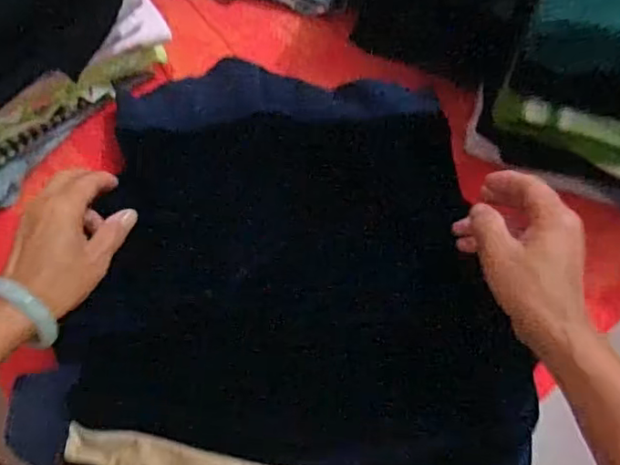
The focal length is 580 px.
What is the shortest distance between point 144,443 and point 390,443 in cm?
20.1

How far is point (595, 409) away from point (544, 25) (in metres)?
0.344

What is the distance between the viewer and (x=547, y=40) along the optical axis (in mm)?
540

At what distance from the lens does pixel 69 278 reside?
1.263 feet

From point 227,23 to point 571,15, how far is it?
0.374 meters

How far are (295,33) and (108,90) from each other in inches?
9.22

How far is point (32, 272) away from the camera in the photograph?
1.208 ft

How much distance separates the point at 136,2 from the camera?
0.542m

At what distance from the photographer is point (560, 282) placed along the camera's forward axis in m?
0.386

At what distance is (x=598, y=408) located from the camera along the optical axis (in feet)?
1.162

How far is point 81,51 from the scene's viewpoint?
1.609 ft

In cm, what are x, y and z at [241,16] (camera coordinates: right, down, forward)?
(-8.8, -26.4, 69.9)

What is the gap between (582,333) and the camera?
0.372 meters

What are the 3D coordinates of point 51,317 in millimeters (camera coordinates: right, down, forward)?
(-172, 56, 368)

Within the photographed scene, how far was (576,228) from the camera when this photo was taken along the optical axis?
1.341ft

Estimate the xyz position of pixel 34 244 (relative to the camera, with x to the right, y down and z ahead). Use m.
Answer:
(-0.190, 0.008, 0.380)

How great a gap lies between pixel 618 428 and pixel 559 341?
2.20 inches

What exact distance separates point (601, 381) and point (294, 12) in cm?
52.8
